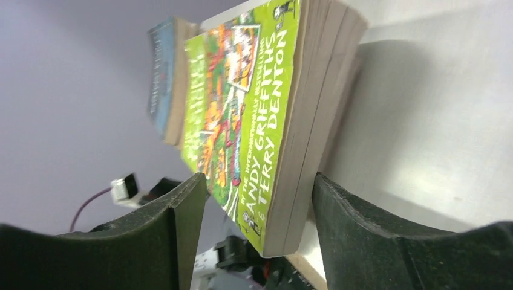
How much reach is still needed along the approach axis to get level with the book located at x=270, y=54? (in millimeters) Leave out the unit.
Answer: 49
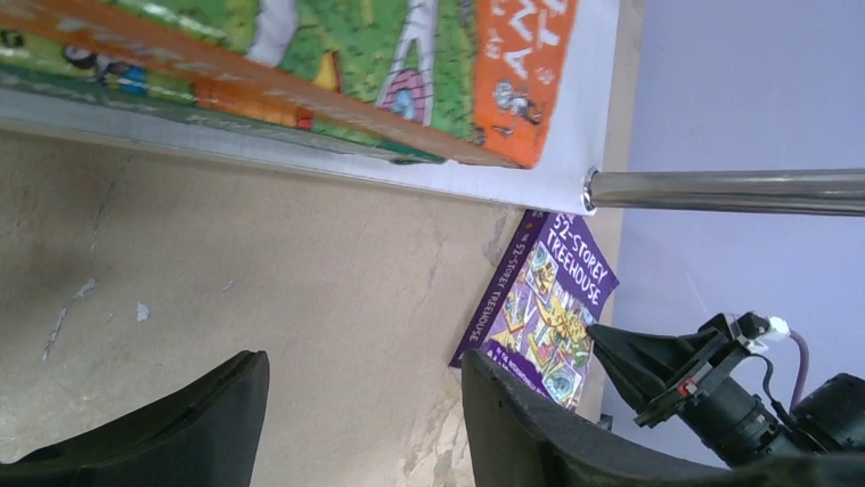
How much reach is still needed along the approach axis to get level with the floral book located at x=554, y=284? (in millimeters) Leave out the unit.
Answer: 195
